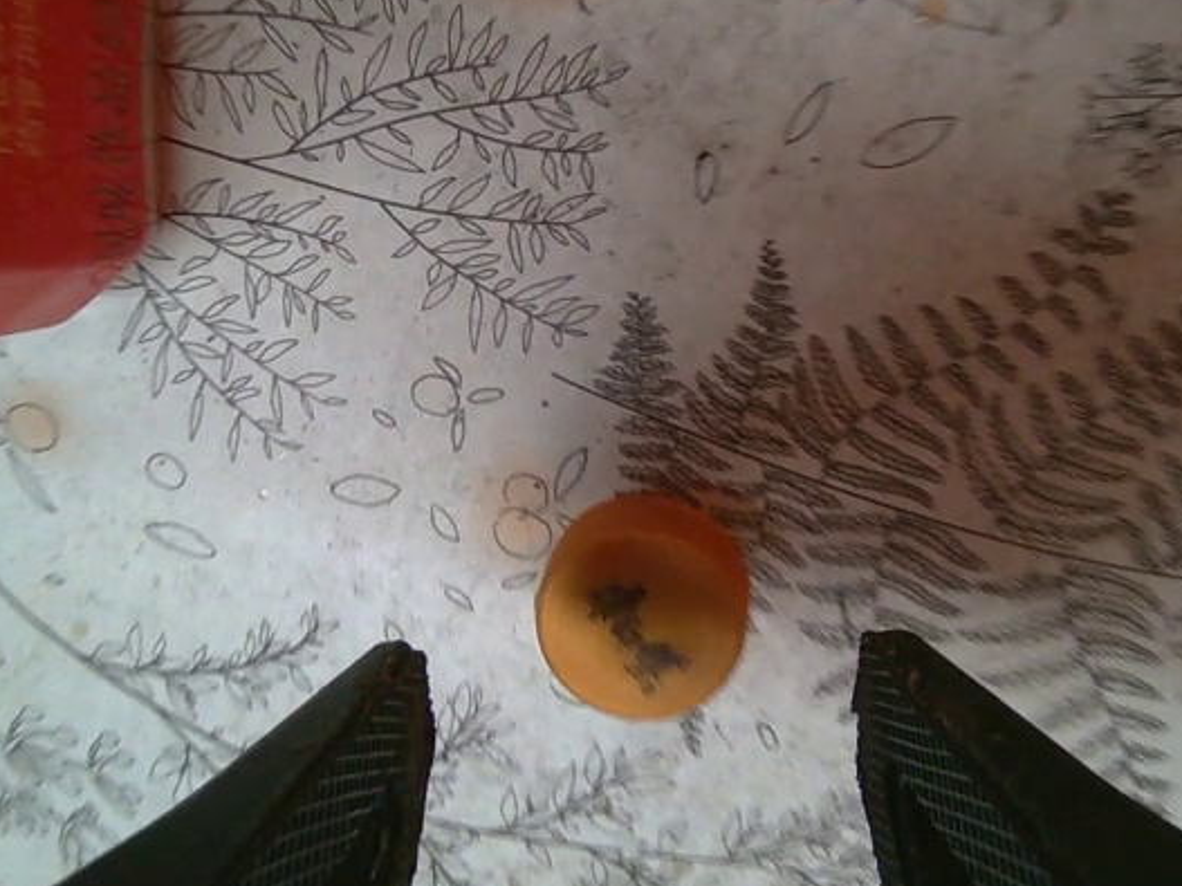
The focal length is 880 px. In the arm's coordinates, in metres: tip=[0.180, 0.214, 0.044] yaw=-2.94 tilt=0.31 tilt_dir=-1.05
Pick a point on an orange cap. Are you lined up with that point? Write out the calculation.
Orange cap: pixel (644, 600)
Spot straight below the gripper: (658, 609)
Error right in the image ≈ -0.002 m
Error up in the image ≈ 0.001 m
Image right, in the arm's axes = (cos(yaw), sin(yaw)) = (cos(-2.94), sin(-2.94)) = (-0.980, -0.200)
Image up, in the arm's axes = (-sin(yaw), cos(yaw)) = (0.200, -0.980)
Move = error right × image right + error up × image up = -0.002 × (-0.980, -0.200) + 0.001 × (0.200, -0.980) = (0.002, -0.001) m
Goal = tip + move = (0.180, 0.214) + (0.002, -0.001) = (0.182, 0.213) m
Length of the move = √(0.002² + (-0.001)²) = 0.002 m
Lined up (within 0.02 m)? 0.002 < 0.02, so yes
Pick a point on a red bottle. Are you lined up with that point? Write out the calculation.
Red bottle: pixel (19, 93)
Spot straight below the gripper: (658, 609)
Error right in the image ≈ -0.067 m
Error up in the image ≈ 0.065 m
Image right, in the arm's axes = (cos(yaw), sin(yaw)) = (cos(-2.94), sin(-2.94)) = (-0.980, -0.200)
Image up, in the arm's axes = (-sin(yaw), cos(yaw)) = (0.200, -0.980)
Move = error right × image right + error up × image up = -0.067 × (-0.980, -0.200) + 0.065 × (0.200, -0.980) = (0.079, -0.050) m
Goal = tip + move = (0.180, 0.214) + (0.079, -0.050) = (0.259, 0.164) m
Length of the move = √(0.079² + (-0.050)²) = 0.093 m
Lined up (within 0.02 m)? 0.093 ≥ 0.02, so no
